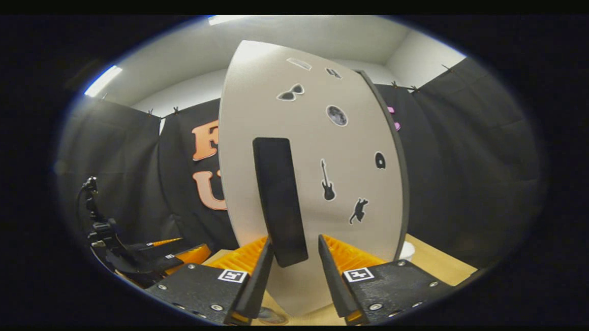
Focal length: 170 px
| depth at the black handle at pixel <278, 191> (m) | 0.116 |
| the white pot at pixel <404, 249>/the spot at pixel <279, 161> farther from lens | white pot at pixel <404, 249> |
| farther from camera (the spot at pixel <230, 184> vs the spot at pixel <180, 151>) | spot at pixel <180, 151> |
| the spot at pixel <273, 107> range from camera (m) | 0.142 |
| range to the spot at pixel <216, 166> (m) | 0.532 |
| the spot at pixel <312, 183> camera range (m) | 0.139 |
